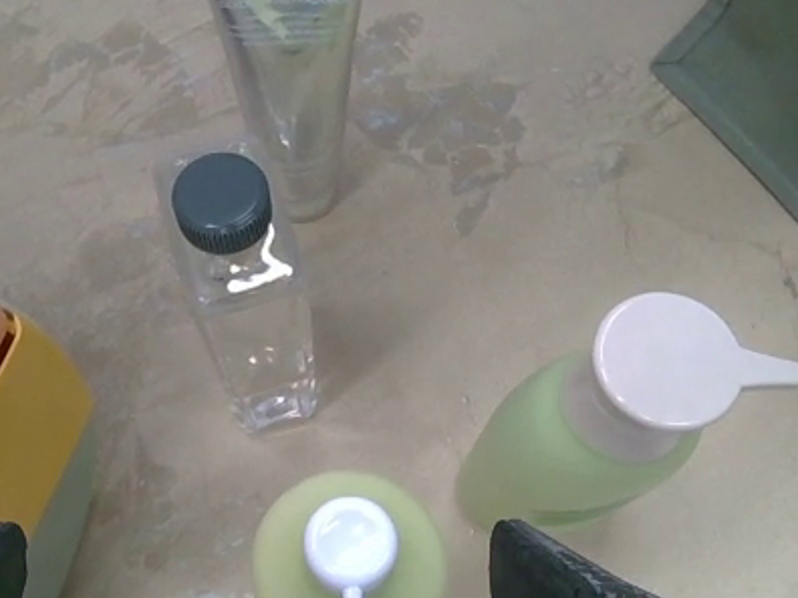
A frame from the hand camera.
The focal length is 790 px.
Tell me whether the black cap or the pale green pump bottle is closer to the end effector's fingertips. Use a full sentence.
Given the black cap and the pale green pump bottle, the closer one to the gripper is the pale green pump bottle.
